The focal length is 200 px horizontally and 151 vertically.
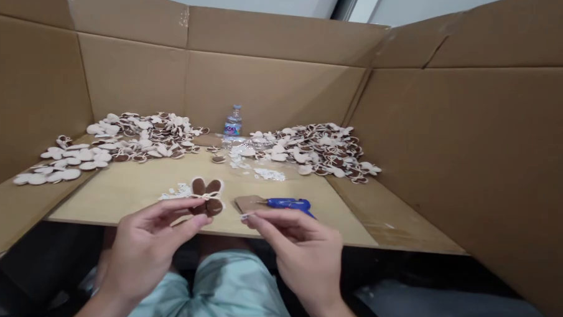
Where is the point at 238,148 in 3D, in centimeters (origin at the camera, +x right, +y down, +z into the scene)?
(-15.8, -4.7, 73.2)

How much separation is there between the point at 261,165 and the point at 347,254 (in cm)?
48.6

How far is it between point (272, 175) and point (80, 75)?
0.763 meters

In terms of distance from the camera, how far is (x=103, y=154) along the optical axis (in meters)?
0.441

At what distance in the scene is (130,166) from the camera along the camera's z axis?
0.472 meters

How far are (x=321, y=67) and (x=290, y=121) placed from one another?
1.047ft

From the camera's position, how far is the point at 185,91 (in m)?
0.709

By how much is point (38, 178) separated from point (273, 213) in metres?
0.526

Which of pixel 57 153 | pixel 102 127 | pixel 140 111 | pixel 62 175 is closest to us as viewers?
pixel 62 175

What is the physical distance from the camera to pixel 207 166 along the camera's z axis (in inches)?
23.09

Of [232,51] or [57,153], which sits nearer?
[57,153]

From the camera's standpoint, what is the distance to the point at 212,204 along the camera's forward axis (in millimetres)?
227

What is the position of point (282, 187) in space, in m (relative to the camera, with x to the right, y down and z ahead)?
(-0.003, 0.103, 0.586)

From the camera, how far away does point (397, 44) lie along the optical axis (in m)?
0.712

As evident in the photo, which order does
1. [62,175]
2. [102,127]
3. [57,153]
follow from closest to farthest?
[62,175], [57,153], [102,127]

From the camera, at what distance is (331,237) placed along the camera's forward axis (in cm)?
23.6

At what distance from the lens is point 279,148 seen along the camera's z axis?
0.771 meters

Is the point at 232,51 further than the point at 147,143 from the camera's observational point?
Yes

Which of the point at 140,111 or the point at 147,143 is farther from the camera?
the point at 140,111

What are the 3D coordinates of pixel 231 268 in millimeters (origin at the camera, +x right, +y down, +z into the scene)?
(-107, 301, 440)

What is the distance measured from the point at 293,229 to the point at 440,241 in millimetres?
445

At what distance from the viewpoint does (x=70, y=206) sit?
1.031ft

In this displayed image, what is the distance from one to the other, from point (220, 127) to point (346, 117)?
55.7cm
